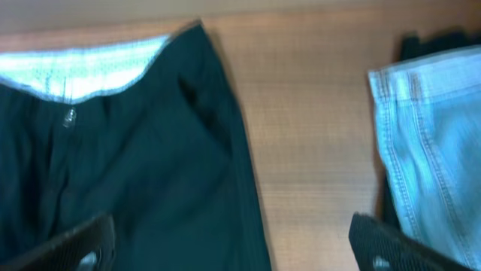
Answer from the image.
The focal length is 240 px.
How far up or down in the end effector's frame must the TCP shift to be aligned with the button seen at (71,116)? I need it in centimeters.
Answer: down 4.2
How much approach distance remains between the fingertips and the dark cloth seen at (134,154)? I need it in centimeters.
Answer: 19.8
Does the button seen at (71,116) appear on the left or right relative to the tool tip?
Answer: left
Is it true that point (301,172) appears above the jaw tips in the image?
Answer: yes
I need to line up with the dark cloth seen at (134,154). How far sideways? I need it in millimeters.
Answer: left 134
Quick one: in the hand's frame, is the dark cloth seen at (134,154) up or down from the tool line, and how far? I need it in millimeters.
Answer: down 81
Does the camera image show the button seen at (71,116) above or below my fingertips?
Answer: above
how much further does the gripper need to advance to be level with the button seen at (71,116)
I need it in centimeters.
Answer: 23.4
